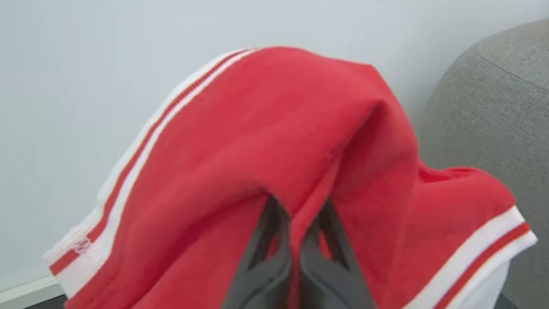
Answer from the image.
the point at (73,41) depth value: 0.429m
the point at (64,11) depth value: 0.413m
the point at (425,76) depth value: 0.689m
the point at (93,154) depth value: 0.493m
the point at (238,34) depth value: 0.506m
